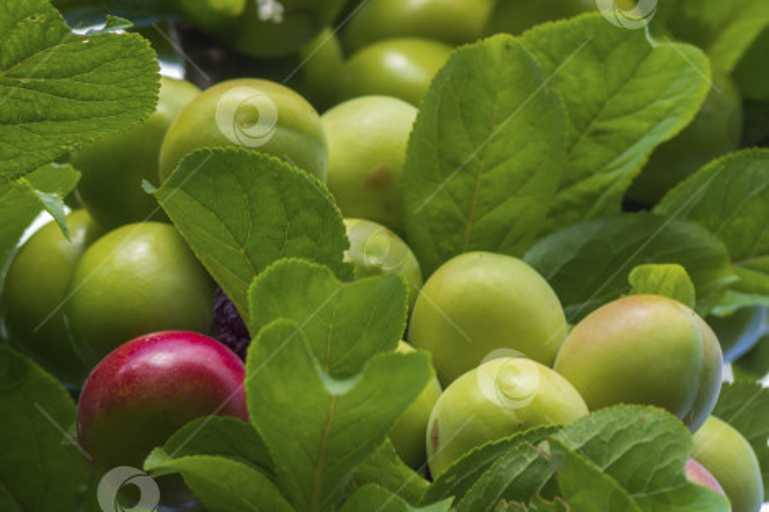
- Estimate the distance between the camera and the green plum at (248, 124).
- 38.9 centimetres
